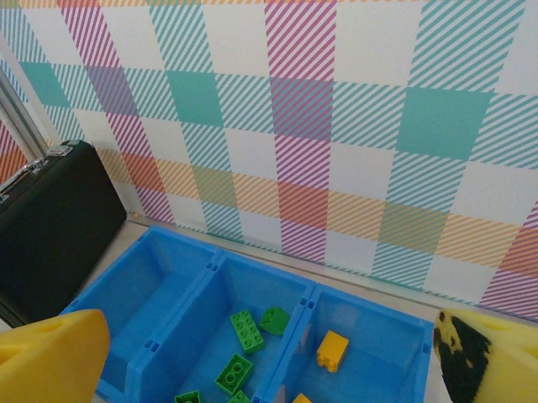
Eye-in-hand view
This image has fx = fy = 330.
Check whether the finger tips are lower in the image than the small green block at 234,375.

No.

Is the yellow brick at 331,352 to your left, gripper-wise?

no

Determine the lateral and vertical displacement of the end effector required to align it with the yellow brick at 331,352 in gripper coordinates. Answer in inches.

It's 3.6 in right and 12.7 in down.

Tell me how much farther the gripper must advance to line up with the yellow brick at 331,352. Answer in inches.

10.0 in ahead.

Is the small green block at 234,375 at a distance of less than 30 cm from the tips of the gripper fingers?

no

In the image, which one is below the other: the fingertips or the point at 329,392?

In the image, the point at 329,392 is below the fingertips.

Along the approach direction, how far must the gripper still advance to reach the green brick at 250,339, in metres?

About 0.288 m along the axis.

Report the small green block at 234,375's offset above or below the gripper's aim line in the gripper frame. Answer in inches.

It's 13.7 in down in the gripper's frame.

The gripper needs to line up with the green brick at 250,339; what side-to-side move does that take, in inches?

1.0 in left, more or less.

